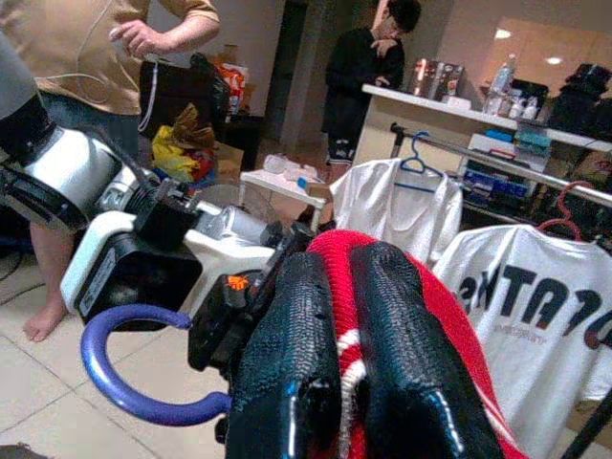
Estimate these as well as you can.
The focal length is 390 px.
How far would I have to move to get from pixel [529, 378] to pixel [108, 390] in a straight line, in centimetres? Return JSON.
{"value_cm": 87.4}
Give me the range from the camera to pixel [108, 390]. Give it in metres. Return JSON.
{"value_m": 0.091}
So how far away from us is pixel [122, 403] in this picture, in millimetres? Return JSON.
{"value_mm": 91}
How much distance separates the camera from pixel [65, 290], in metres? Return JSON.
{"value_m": 0.165}
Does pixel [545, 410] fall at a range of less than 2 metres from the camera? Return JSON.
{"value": true}
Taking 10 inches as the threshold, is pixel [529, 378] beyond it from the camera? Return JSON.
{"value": true}
